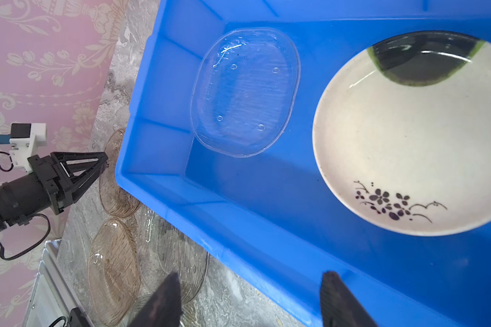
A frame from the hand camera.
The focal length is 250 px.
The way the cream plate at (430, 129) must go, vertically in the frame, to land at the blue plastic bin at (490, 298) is down.
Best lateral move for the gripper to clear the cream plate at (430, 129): left.
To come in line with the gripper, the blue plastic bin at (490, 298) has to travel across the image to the left.
